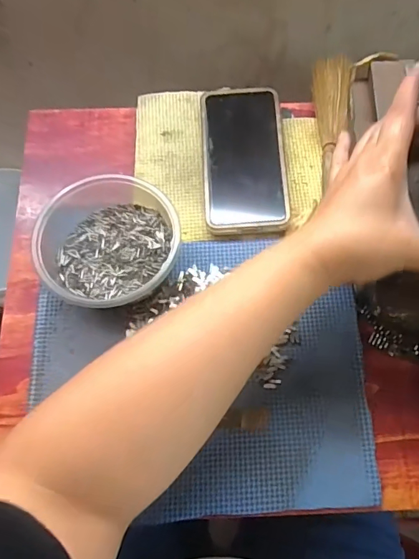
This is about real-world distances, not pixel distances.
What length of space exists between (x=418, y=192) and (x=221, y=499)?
274 mm

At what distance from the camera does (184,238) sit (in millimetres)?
409

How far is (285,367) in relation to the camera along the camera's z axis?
34.3cm

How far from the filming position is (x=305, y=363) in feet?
1.126

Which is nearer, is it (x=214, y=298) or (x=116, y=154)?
(x=214, y=298)

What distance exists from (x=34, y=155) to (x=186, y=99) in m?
0.162

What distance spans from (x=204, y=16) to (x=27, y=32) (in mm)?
241

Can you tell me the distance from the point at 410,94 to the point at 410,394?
22.3 cm

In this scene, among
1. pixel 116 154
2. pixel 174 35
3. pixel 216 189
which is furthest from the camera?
pixel 174 35

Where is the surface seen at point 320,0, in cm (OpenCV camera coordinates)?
(12.9, -30.9, 52.7)

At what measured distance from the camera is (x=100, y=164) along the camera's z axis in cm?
46.5

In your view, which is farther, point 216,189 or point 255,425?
point 216,189

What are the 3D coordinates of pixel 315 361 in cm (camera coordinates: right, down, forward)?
(8.8, 6.8, 34.3)

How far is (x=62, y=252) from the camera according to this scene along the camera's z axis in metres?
0.386

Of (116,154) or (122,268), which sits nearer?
(122,268)

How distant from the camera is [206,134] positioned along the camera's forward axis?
44.5cm

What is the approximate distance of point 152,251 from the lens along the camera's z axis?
36.8 centimetres

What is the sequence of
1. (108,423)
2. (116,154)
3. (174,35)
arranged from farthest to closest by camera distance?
(174,35) > (116,154) > (108,423)

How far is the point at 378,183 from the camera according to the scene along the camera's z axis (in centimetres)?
27.2

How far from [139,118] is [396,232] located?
309 millimetres

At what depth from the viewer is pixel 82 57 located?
2.211 ft

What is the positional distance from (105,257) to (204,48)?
1.233 feet

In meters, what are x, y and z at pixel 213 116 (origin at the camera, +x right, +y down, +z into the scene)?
(0.007, -0.155, 0.452)
